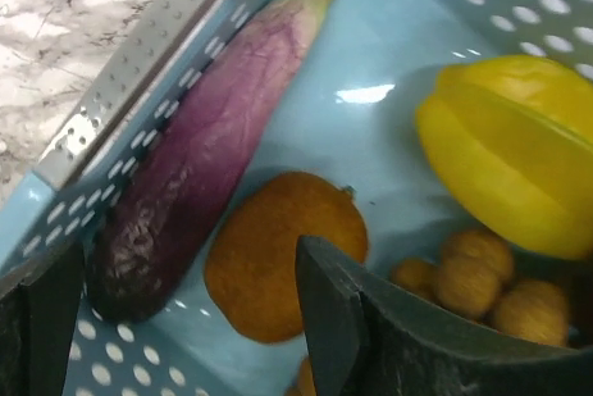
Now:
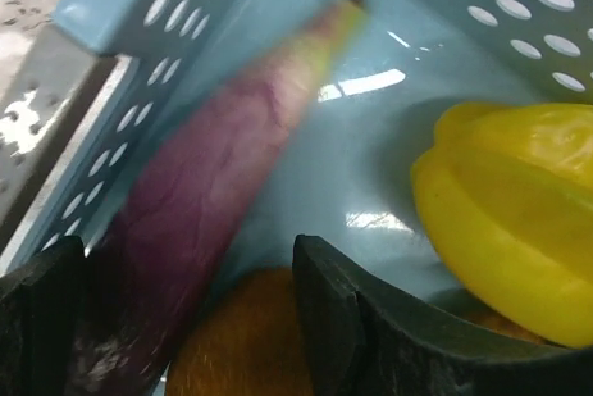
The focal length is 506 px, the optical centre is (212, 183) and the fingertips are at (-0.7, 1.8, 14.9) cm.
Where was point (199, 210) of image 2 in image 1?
[245, 118]
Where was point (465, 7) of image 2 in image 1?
out of view
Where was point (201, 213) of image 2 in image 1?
[246, 121]
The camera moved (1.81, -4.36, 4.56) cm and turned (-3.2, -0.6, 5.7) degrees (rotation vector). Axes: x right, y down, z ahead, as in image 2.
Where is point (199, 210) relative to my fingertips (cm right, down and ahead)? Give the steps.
Same point in image 1: (245, 118)
Lens distortion: small
With the camera's turn undone = (245, 118) rotated by (3.2, 0.6, -5.7) degrees = (243, 86)
Disparity in y = 86 − 210 = -124 px
Pixels from centre = 86 − 183 = -97 px
Depth = (focal length × move down − pixels from centre × move ahead) / disparity = (506 × (-4.36) − (-97) × 4.56) / (-124) = (-2206.16 − (-442.32)) / (-124) = -1763.84 / (-124) = 14.2 cm
Right of the camera = (x − centre x) × depth / focal length = (199 − 212) × 14.2 / 506 = -0.4 cm
Down from the camera = (y − centre y) × depth / focal length = (210 − 183) × 14.2 / 506 = 0.8 cm
From the fingertips = (right, down, depth) − fingertips = (-0.4, 0.8, 14.2) − (-0.7, 1.8, 14.9) = (0.3, -1.0, -0.7) cm
Between the fingers? maybe
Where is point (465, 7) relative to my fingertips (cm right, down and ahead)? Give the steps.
Same point in image 1: out of view, so can't triangulate
Depth ≈ 13.4 cm
Right of the camera = (x − centre x) × depth / focal length = (465 − 212) × 13.4 / 506 = 6.7 cm
Down from the camera = (y − centre y) × depth / focal length = (7 − 183) × 13.4 / 506 = -4.7 cm
From the fingertips = (right, down, depth) − fingertips = (6.7, -4.7, 13.4) − (-0.7, 1.8, 14.9) = (7.4, -6.5, -1.5) cm
Between the fingers? no
